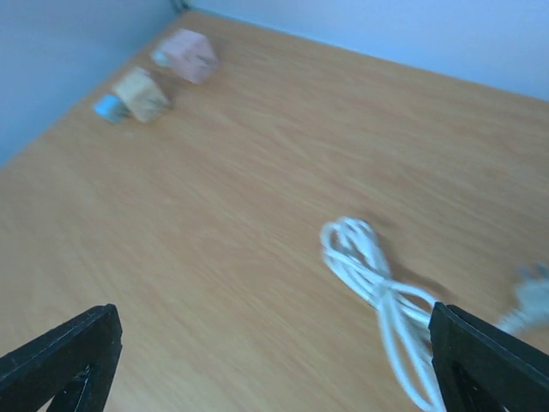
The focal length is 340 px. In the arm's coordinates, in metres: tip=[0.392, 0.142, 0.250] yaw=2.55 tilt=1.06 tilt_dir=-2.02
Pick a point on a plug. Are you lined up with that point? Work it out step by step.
Plug: at (533, 296)
Spot straight below the gripper: (342, 395)
Offset right in the image ≈ 0.168 m
Offset up in the image ≈ 0.069 m
Image right, in the arm's axes = (cos(yaw), sin(yaw)) = (cos(2.55), sin(2.55)) = (-0.830, 0.558)
Image up, in the arm's axes = (-sin(yaw), cos(yaw)) = (-0.558, -0.830)
Move = offset right × image right + offset up × image up = 0.168 × (-0.830, 0.558) + 0.069 × (-0.558, -0.830) = (-0.178, 0.036) m
Goal = tip + move = (0.392, 0.142) + (-0.178, 0.036) = (0.214, 0.178) m
Distance to move = √((-0.178)² + 0.036²) = 0.182 m
Lined up (within 0.02 m)? 0.182 ≥ 0.02, so no
